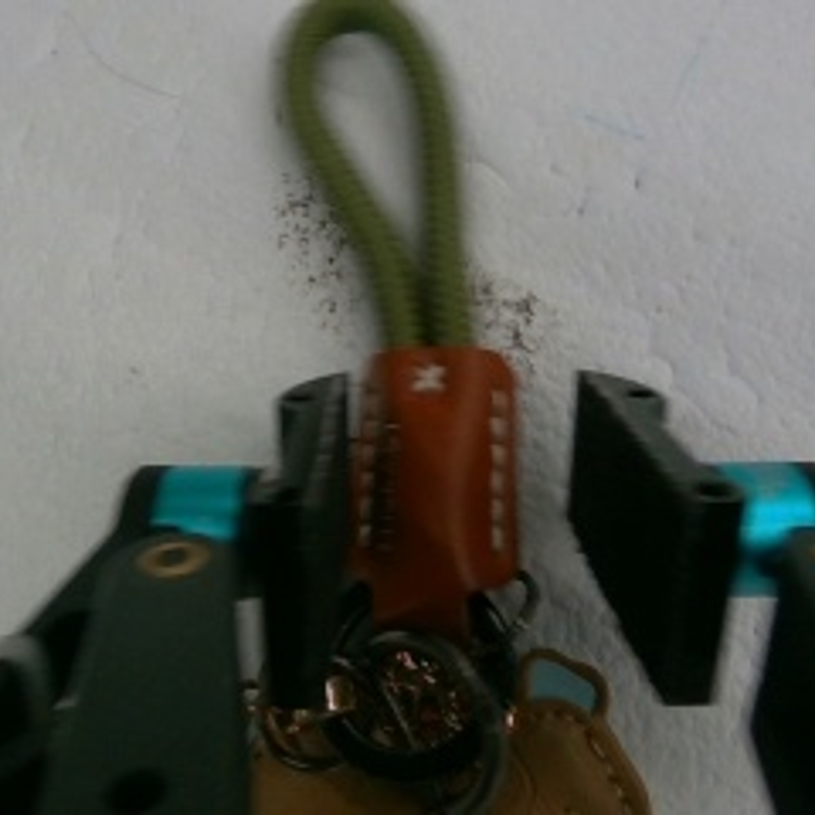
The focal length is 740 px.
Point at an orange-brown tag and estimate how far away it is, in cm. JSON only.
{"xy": [432, 463], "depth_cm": 8.7}
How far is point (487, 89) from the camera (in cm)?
12.8
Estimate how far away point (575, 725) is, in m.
0.086
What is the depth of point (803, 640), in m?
0.062
